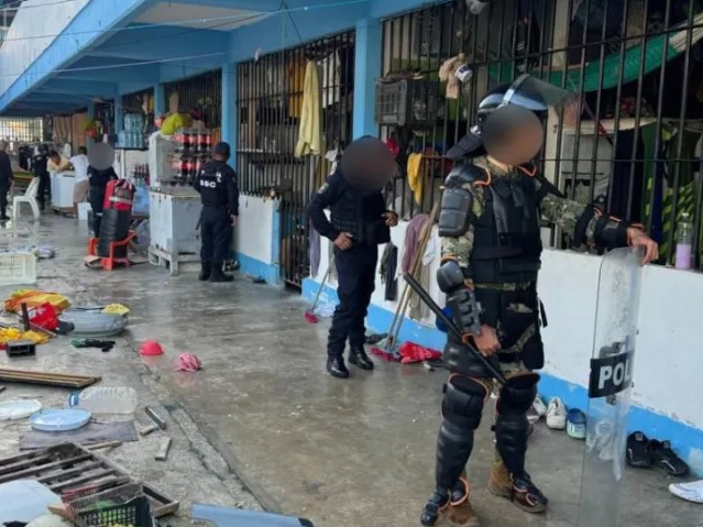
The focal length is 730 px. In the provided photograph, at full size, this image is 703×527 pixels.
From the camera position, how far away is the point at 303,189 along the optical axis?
8.84m

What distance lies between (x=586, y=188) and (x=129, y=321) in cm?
450

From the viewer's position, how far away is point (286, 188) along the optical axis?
9.18 meters

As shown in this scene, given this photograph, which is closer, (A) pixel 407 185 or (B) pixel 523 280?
(B) pixel 523 280

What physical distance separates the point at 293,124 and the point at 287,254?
5.29ft

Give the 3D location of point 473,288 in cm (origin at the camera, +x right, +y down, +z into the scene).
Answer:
(56, 12, 338)

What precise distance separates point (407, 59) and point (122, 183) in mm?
5103

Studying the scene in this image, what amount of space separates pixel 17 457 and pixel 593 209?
3.15 metres

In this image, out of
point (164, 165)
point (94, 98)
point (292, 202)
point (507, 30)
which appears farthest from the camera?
point (94, 98)

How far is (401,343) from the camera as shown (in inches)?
261

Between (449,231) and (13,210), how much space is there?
52.0 feet

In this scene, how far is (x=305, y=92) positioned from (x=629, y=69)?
4231mm

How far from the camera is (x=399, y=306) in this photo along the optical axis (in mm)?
6347

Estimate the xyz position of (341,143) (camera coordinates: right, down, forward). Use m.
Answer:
(-0.11, -1.30, 7.91)

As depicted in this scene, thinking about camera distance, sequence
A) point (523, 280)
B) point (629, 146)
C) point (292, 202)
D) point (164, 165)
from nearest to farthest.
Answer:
point (523, 280) → point (629, 146) → point (292, 202) → point (164, 165)

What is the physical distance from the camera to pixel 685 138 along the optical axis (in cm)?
487

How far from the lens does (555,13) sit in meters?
5.25

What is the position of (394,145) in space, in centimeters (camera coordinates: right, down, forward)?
(39, -108, 671)

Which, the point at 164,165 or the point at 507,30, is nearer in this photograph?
the point at 507,30

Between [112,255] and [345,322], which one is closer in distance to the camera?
[345,322]

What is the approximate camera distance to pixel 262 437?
4.46 metres

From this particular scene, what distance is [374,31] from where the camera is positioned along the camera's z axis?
277 inches

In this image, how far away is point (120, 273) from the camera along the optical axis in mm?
9961
